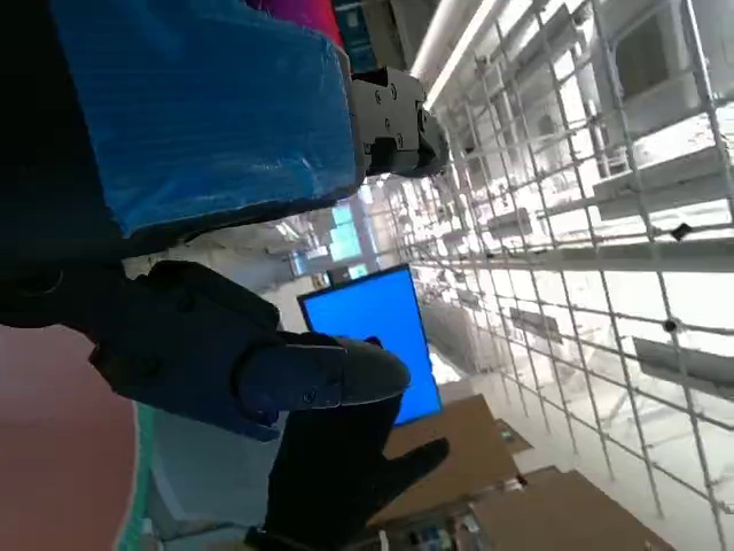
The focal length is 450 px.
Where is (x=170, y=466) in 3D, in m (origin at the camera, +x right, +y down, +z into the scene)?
(-0.446, 0.430, 1.019)

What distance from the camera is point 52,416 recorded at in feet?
0.956

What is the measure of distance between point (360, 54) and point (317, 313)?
15.607ft

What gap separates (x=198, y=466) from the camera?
102.3 centimetres

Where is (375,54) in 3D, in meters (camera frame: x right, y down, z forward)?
(0.118, -2.615, 5.233)

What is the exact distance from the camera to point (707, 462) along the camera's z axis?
2.931m

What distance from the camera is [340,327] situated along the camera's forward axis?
1.285 metres

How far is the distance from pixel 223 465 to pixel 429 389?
618mm

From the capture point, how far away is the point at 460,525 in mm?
3280

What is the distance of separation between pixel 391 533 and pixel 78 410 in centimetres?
339.3

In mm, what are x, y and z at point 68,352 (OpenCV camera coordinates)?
(-198, 50, 297)

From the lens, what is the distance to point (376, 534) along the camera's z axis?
125.26 inches

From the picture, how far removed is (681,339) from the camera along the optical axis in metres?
2.955

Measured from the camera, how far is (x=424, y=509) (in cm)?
316.5

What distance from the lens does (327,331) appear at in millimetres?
1282

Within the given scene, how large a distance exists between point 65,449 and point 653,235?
3.263m
